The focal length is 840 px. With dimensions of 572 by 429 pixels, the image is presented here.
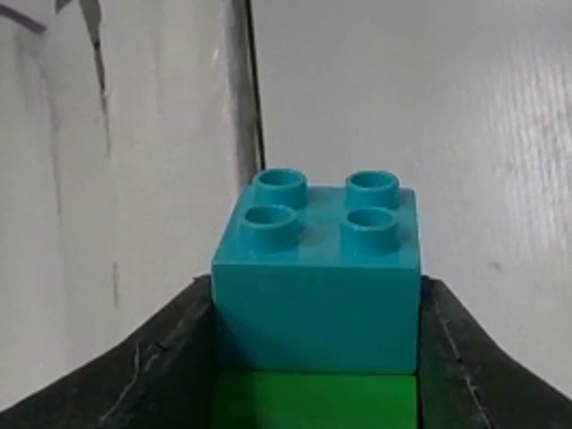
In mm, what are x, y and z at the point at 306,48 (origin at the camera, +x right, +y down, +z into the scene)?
(10, -82, 410)

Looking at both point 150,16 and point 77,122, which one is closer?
point 150,16

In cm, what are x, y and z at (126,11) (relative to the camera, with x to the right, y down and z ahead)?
(-8.9, -11.4, 47.7)

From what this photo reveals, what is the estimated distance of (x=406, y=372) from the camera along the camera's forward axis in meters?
0.128

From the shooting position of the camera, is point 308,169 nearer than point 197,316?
No

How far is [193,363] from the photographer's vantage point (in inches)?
4.54

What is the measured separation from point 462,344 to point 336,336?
0.081 feet

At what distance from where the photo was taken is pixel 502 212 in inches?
13.46

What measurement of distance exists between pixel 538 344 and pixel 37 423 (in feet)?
0.897

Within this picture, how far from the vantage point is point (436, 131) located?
14.32 inches

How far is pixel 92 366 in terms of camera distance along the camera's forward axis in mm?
104

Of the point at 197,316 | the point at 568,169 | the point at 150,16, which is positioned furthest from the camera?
the point at 150,16

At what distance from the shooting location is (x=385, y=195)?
142 millimetres

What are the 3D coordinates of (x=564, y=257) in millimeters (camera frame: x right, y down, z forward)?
(110, 17, 325)

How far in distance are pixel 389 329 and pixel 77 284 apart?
382mm

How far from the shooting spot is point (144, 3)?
1.538ft

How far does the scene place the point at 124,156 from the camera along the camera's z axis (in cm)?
46.6

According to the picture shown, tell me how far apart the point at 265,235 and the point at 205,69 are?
32.1 cm

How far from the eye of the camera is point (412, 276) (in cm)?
12.2

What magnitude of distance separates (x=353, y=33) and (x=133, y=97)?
0.138m

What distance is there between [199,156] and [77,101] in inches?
4.33

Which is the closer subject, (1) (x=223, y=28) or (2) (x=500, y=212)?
(2) (x=500, y=212)

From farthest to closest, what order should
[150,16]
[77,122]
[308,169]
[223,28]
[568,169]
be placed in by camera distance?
1. [77,122]
2. [150,16]
3. [223,28]
4. [308,169]
5. [568,169]
